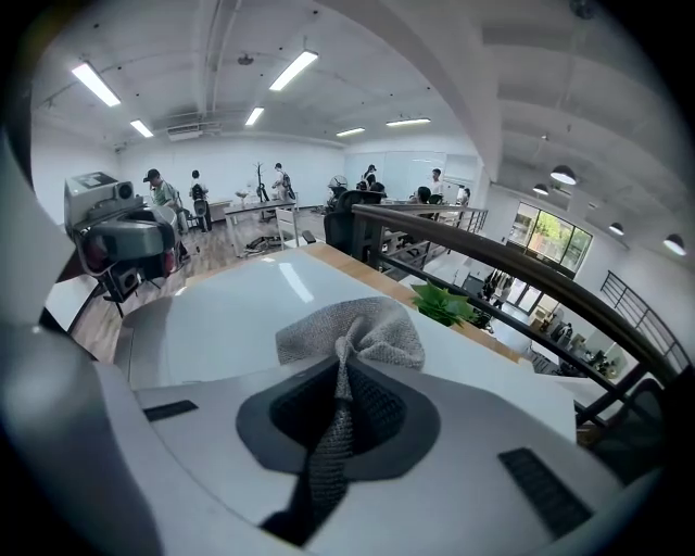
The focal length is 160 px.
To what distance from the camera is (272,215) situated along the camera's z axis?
474.1 cm

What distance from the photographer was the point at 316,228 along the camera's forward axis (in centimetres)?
441.9

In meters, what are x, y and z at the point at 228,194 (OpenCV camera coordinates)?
(-3.715, -2.599, 4.225)

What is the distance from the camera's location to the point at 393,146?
4396mm

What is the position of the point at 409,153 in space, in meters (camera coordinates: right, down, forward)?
(1.923, -3.813, 4.211)

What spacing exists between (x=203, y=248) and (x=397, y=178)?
573.2 centimetres

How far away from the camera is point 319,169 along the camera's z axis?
5.535m

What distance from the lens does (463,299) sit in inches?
16.02

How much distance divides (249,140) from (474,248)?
624.8 centimetres

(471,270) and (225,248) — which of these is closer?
(225,248)

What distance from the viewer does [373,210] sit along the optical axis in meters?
0.837

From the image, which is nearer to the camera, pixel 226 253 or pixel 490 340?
pixel 490 340

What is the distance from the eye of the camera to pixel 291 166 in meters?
4.934

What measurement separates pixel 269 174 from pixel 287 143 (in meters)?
1.191

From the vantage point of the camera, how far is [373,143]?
477.1 cm

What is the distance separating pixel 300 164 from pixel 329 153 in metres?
1.249

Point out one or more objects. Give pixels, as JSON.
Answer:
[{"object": "cloth", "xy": [353, 330]}]

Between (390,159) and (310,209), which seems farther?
(310,209)
